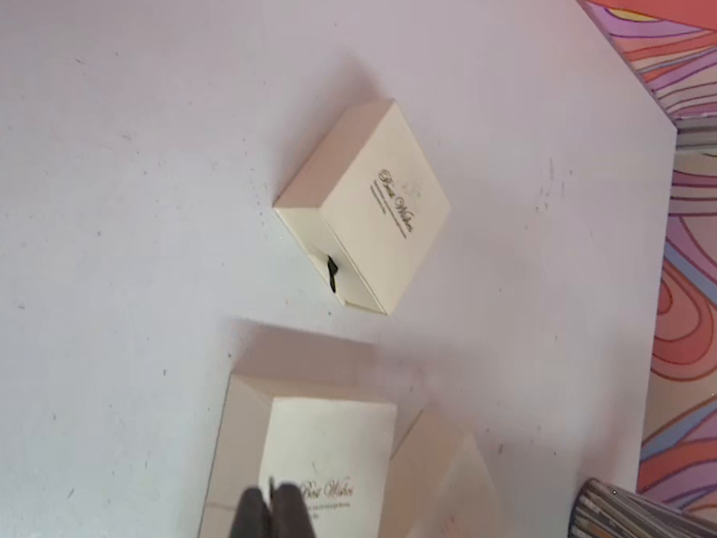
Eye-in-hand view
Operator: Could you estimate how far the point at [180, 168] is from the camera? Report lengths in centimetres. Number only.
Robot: 23.9
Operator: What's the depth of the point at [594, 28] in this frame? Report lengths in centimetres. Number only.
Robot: 55.7
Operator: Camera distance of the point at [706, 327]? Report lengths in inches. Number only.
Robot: 29.4
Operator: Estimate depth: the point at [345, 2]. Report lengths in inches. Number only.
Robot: 12.2
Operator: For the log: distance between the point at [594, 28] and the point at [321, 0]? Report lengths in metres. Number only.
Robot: 0.365
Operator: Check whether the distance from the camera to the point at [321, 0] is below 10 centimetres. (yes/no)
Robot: No.
